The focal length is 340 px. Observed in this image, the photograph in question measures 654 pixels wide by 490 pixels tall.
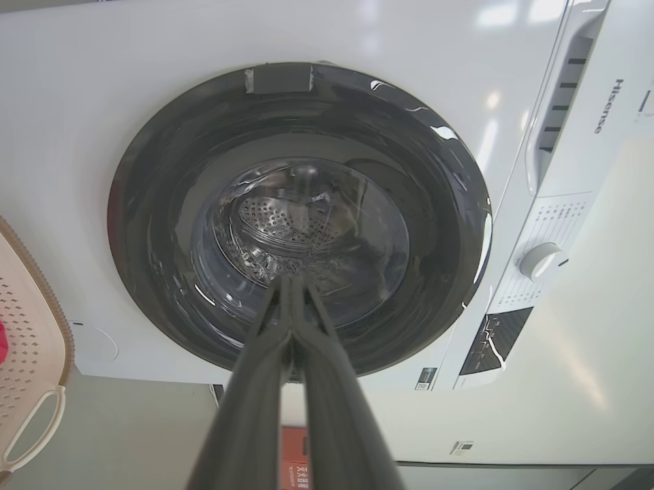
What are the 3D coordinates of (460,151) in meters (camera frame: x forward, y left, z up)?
(0.332, -0.129, 0.092)

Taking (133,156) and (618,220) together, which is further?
(618,220)

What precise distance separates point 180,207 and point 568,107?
0.435 metres

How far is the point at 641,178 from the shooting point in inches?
16.48

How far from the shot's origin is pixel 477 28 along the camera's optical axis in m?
0.299

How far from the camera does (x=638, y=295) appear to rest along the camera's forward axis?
0.561m

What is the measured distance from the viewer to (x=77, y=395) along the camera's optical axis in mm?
630

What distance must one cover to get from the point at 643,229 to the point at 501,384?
1.519 feet

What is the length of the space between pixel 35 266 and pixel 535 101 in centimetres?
59.7

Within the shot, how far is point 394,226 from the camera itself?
1.400ft

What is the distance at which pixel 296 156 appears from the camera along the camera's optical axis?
36.8cm

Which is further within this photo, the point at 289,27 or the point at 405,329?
the point at 405,329

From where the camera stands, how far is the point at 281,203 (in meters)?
0.433

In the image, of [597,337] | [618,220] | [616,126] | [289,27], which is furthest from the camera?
[597,337]

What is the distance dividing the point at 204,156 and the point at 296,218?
14.9 centimetres

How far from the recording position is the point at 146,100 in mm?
327

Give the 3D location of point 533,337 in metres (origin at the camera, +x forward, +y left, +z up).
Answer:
(0.636, -0.372, -0.169)

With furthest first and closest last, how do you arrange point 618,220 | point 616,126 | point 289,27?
1. point 618,220
2. point 616,126
3. point 289,27

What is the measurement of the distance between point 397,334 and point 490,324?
150 mm

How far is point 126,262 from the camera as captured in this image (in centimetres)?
42.1

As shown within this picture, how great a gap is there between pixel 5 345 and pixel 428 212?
1.861ft

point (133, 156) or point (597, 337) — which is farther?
point (597, 337)

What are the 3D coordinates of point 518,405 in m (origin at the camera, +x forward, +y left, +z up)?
(0.840, -0.459, -0.386)
